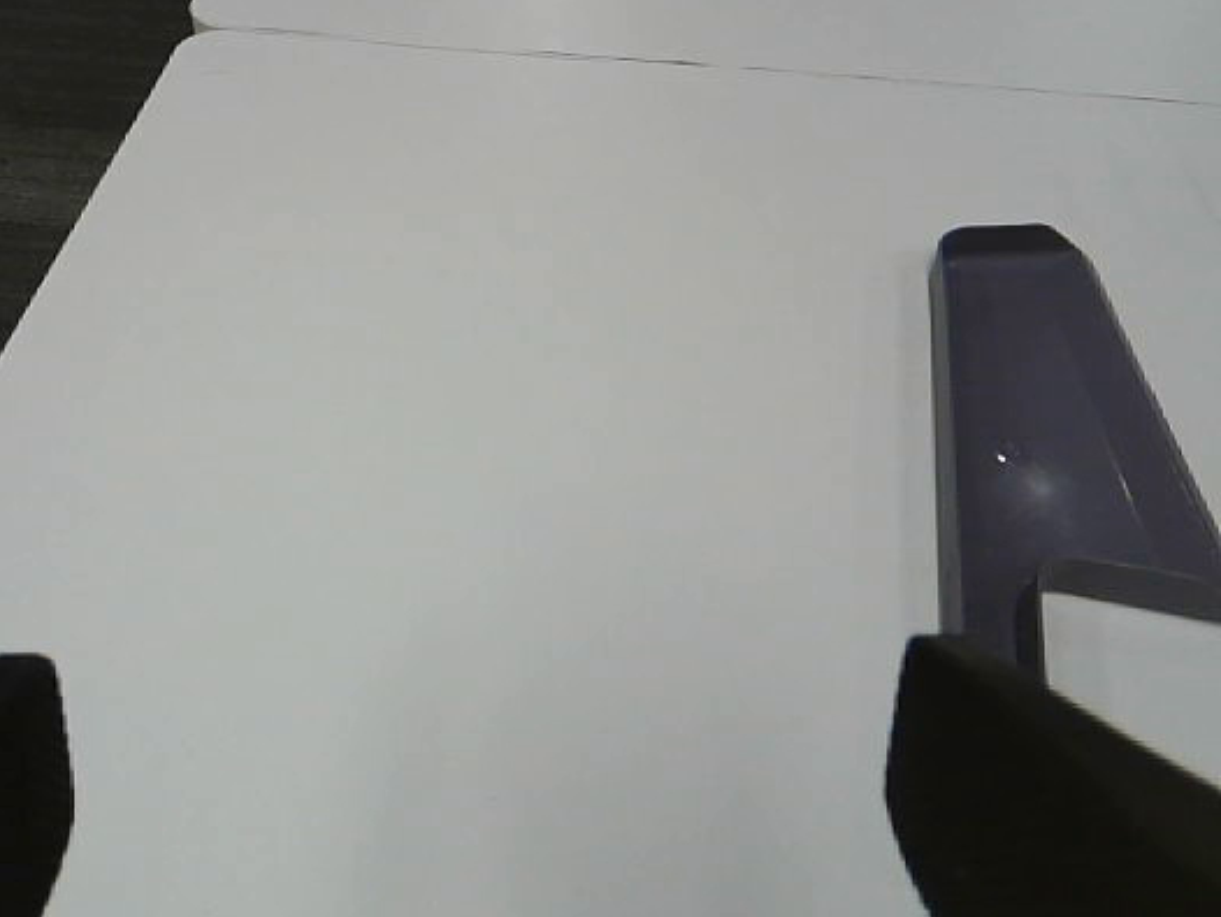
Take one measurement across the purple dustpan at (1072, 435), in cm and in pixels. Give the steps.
Real size ≈ 10.0 cm
Edges: (939, 440), (1171, 432)
Apparent size = √((1171 − 939)² + (440 − 432)²) = 232 px
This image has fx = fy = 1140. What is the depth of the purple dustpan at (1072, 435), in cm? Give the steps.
Depth = focal length × real size / apparent size = 1140 × 10.0 / 232 = 49.1 cm
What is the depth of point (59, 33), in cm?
211.1
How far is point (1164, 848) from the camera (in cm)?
7.9
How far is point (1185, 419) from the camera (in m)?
0.503
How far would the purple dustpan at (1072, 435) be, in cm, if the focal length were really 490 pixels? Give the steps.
Depth = focal length × real size / apparent size = 490 × 10.0 / 232 = 21.1 cm
